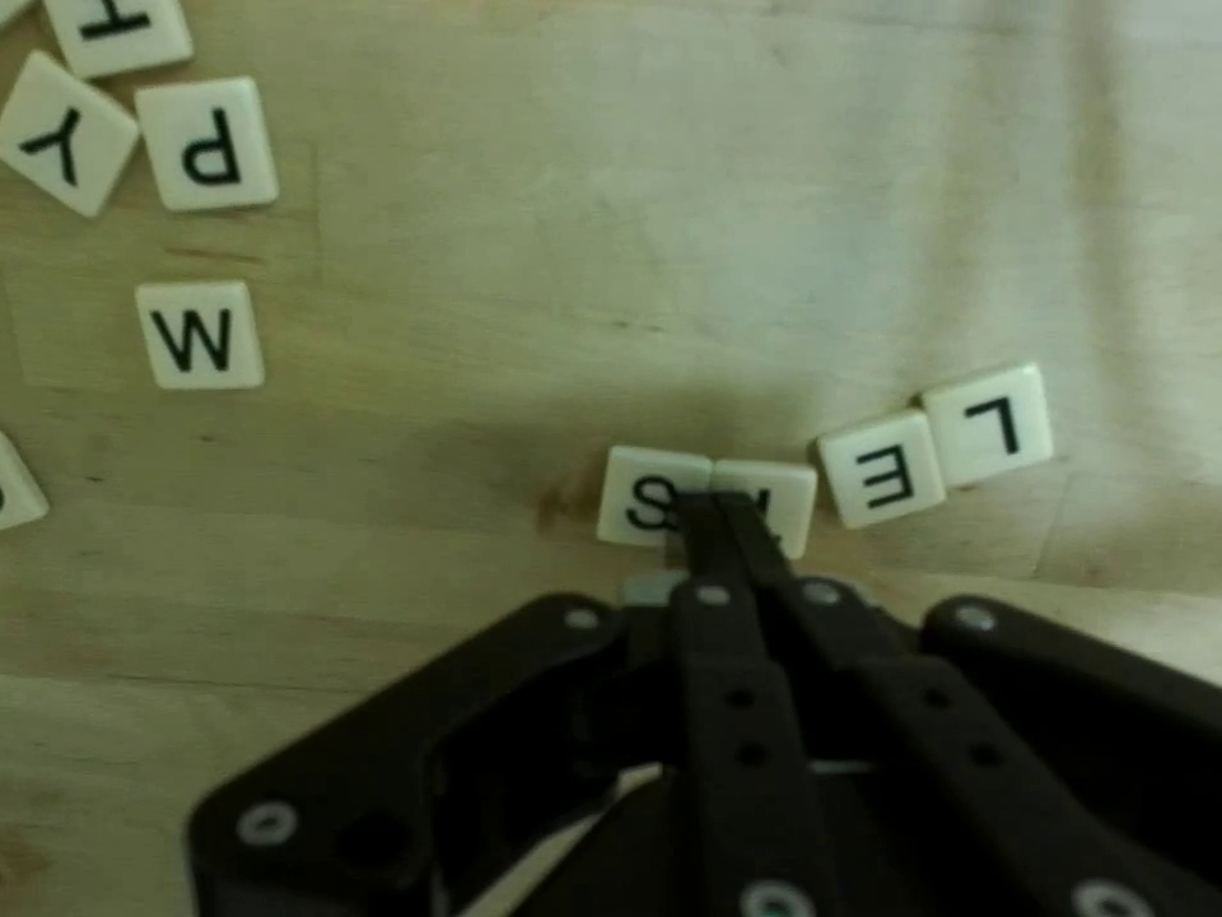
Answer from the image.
[request] what depth is the tile located at 200,116 at
Use inches. Round it.
[reply] roughly 6 in
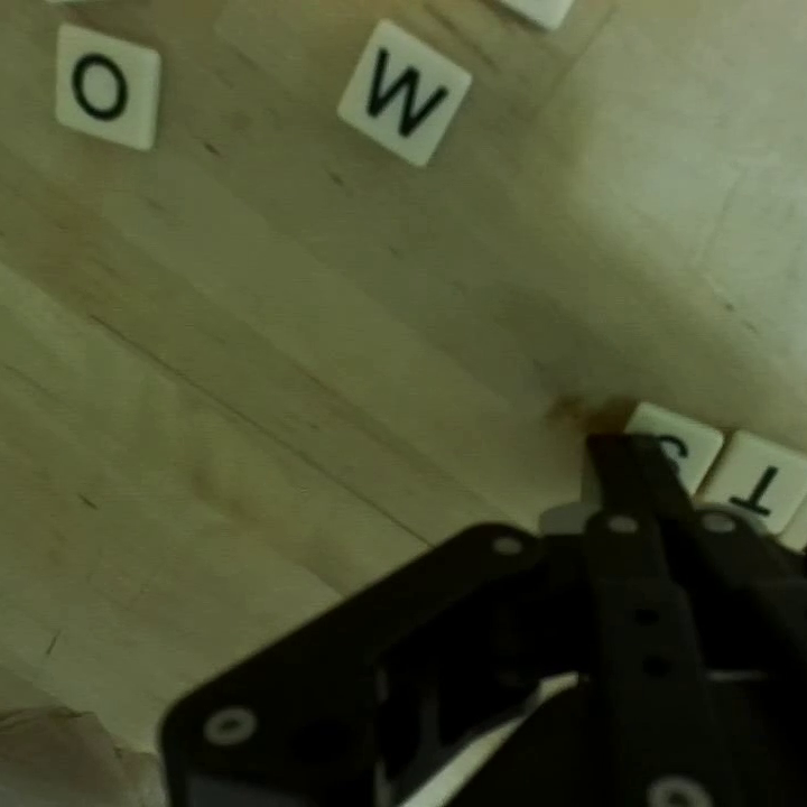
[request] what depth is the tile located at 763,478 at
Use inches. Round it.
[reply] roughly 7 in
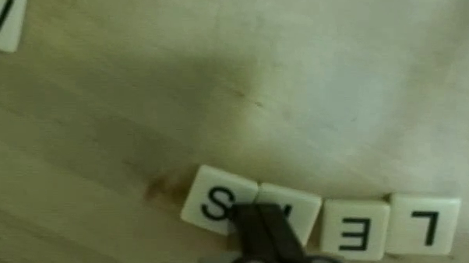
[request] what depth is the tile located at 423,215 at
Use inches. Round it.
[reply] roughly 7 in
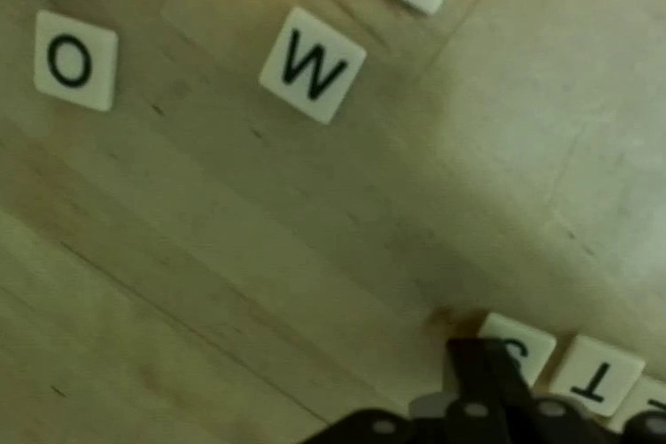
[request] what depth is the block located at 315,61 at
Use inches. Round it.
[reply] roughly 6 in
